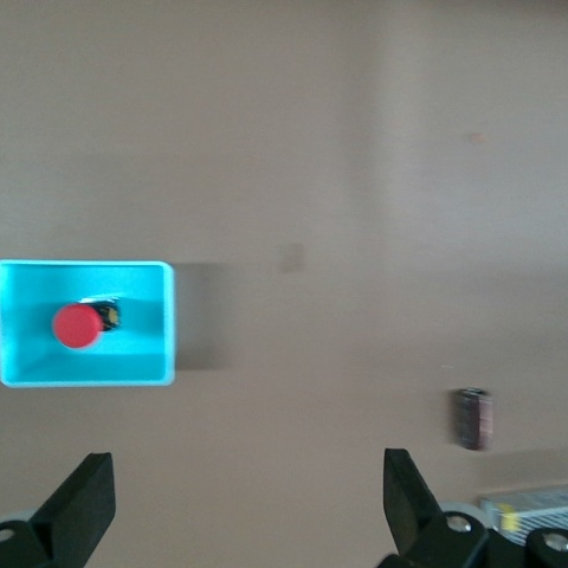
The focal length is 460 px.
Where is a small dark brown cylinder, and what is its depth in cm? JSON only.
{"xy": [473, 419], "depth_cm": 48.7}
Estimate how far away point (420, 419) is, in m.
0.51
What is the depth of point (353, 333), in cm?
48.7
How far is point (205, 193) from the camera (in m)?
0.46
